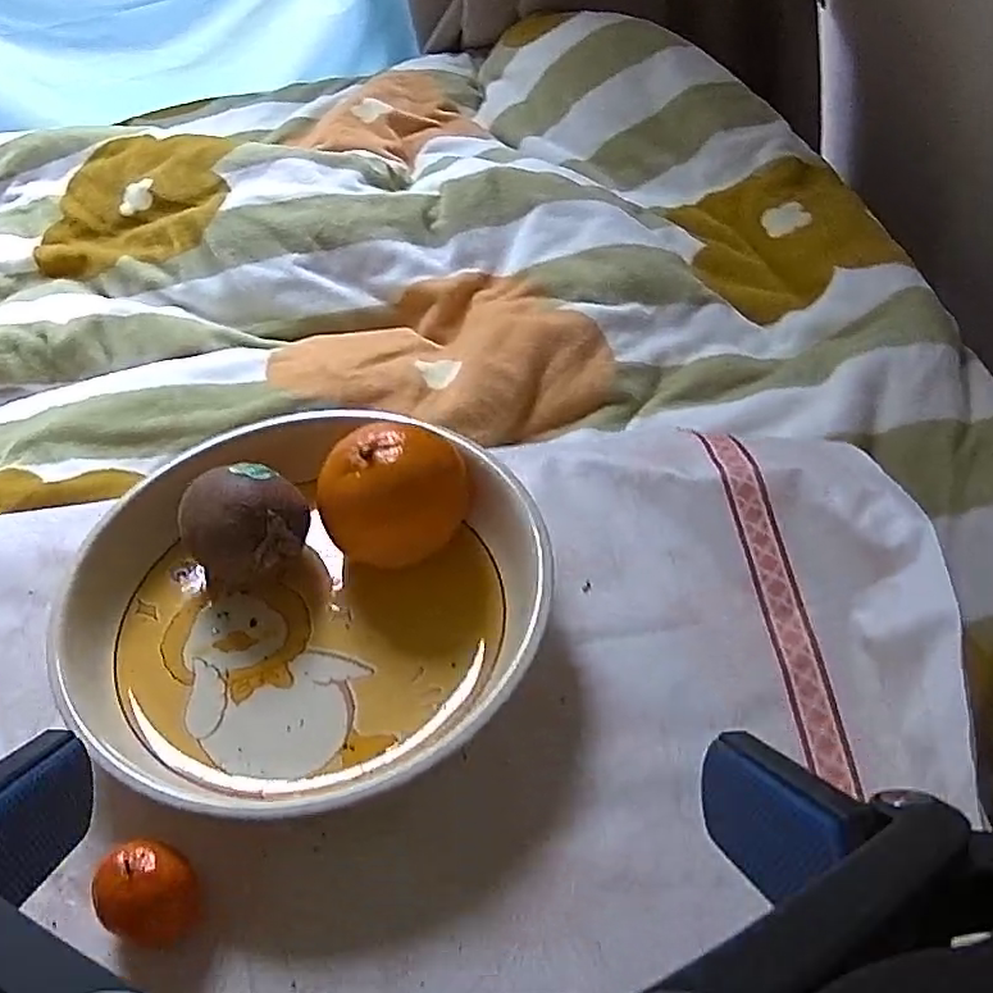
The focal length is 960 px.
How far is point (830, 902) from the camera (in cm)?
7.0
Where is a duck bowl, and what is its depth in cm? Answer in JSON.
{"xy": [511, 508], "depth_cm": 37.0}
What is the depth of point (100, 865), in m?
0.292
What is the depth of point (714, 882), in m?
0.281
